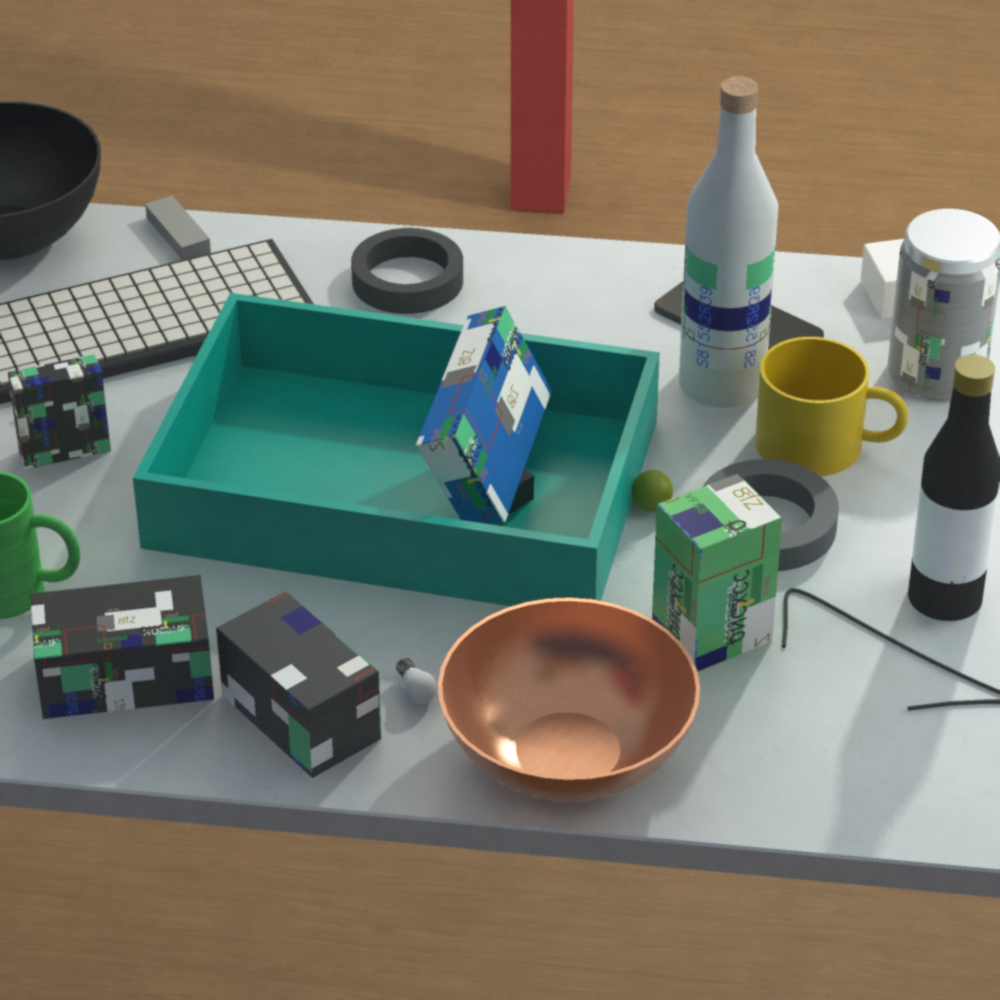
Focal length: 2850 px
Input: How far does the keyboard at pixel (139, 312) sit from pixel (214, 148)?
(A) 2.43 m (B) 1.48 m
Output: (B) 1.48 m
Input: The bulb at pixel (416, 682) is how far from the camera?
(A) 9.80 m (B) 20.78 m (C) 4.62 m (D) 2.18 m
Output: (D) 2.18 m
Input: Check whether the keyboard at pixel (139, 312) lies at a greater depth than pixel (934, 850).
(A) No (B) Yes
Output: (B) Yes
